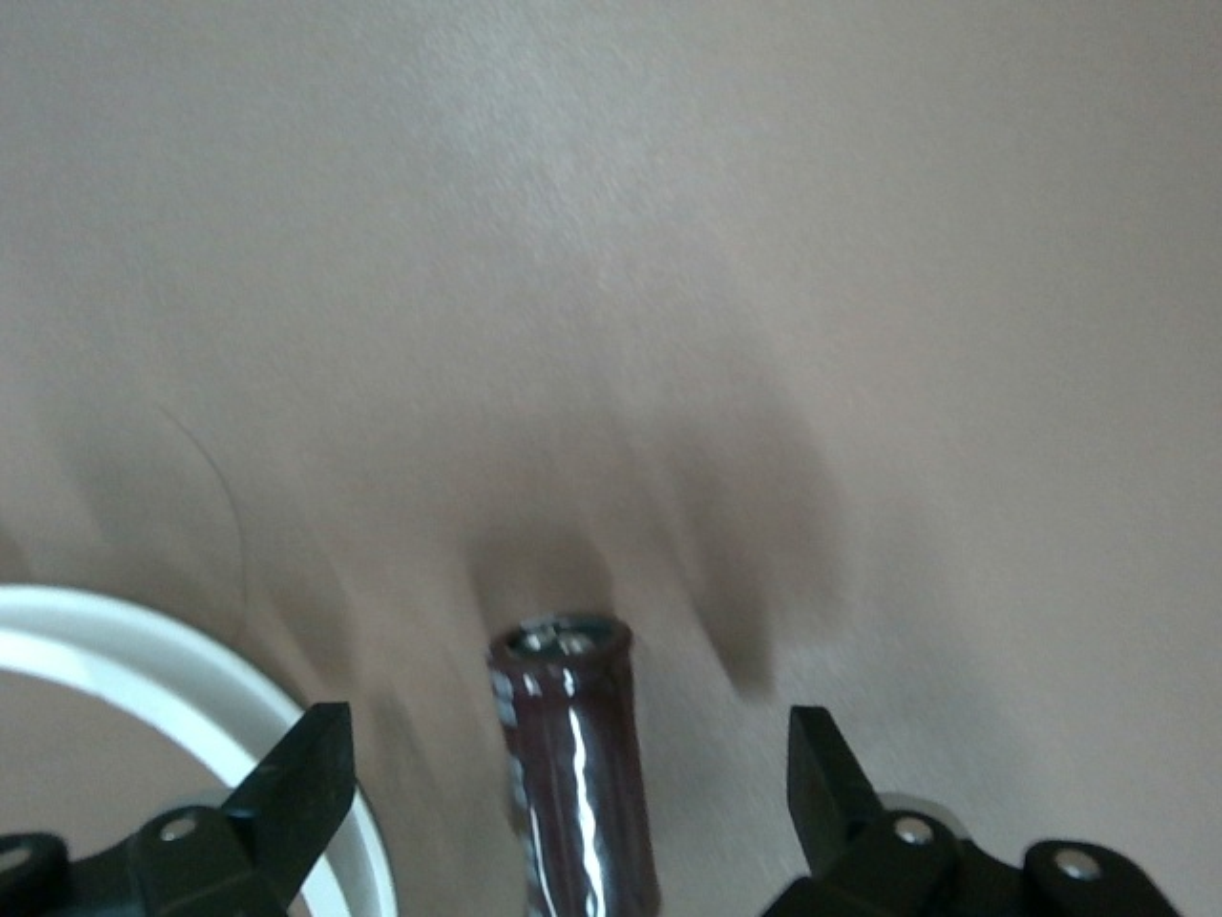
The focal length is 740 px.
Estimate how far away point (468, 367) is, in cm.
15.8
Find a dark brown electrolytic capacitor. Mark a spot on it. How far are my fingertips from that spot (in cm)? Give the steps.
Where the fingertips would meet: pixel (570, 746), depth ≈ 16.4 cm
Dark brown electrolytic capacitor: pixel (562, 669), depth ≈ 14.0 cm
Forward = object depth - fingertip depth = 14.0 - 16.4 = -2.4 cm
Right of the fingertips ≈ 0.0 cm
Down from the fingertips ≈ -2.4 cm
Distance = sqrt(forward^2 + right^2 + down^2) = sqrt((-2.4)^2 + 0.0^2 + (-2.4)^2) = 3.4 cm
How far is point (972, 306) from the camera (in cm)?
15.4
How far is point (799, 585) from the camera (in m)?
0.16
